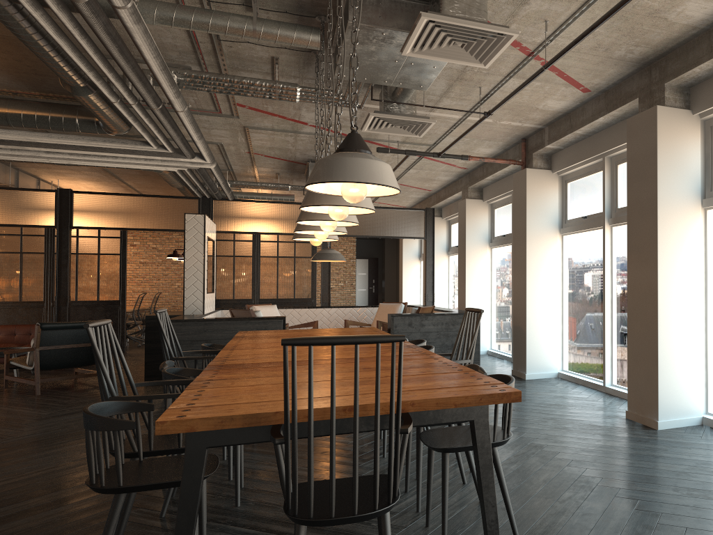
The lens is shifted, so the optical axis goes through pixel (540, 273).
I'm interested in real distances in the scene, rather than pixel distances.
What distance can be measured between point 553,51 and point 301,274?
8661 mm

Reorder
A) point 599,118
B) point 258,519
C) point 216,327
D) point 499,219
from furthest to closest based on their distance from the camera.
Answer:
point 499,219
point 216,327
point 599,118
point 258,519

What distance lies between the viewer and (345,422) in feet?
6.95

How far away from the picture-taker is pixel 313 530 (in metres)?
2.80

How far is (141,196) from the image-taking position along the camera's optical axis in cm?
967

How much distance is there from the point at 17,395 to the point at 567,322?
619cm

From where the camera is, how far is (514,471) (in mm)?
3683

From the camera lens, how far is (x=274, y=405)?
6.27ft

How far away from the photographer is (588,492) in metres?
3.30

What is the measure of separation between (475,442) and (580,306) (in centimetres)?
487

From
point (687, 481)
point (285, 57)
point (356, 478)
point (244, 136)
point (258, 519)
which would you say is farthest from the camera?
point (244, 136)

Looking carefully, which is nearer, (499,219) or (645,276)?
(645,276)

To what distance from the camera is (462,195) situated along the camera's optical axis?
33.7ft

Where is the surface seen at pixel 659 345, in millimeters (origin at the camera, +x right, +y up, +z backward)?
(984, -595, -4758)

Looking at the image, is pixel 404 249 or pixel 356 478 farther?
pixel 404 249

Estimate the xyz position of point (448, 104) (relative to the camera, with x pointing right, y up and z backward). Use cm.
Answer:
(-98, 179, -614)

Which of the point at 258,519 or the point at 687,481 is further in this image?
the point at 687,481

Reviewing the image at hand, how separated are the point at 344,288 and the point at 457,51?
12781mm

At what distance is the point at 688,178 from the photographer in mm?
4909

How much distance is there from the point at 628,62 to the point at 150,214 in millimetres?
8756

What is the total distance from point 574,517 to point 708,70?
3.47 metres

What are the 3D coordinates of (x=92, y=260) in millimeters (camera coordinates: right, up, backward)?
(-7933, 233, -10257)

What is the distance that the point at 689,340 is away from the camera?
4.88m
